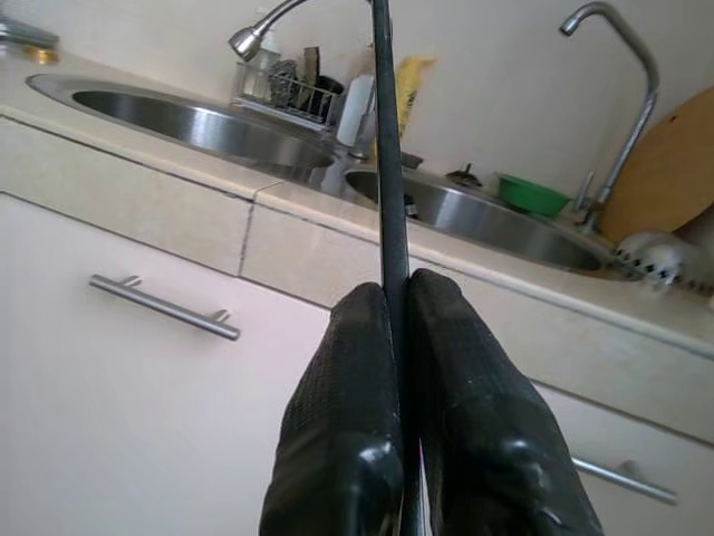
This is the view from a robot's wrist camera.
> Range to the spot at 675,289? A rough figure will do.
approximately 53 centimeters
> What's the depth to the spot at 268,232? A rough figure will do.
approximately 39 centimeters
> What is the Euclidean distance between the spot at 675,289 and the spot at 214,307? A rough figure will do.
approximately 52 centimeters
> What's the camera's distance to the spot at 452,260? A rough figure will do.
approximately 37 centimeters
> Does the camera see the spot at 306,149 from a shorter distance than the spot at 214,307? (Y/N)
N
